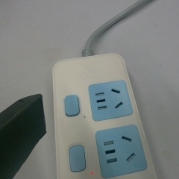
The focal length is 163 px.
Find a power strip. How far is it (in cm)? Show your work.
Position in the image: (100, 118)
Opposite edges: (54, 119), (138, 116)
Span in pixels = √((138 - 54)² + (119 - 116)²) = 84 px
True span ≈ 6.9 cm
Depth = focal length × true span / span in pixels = 163 × 6.9 / 84 = 13.4 cm
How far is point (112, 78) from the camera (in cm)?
14.9
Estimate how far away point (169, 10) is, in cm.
23.4
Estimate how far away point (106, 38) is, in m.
0.208
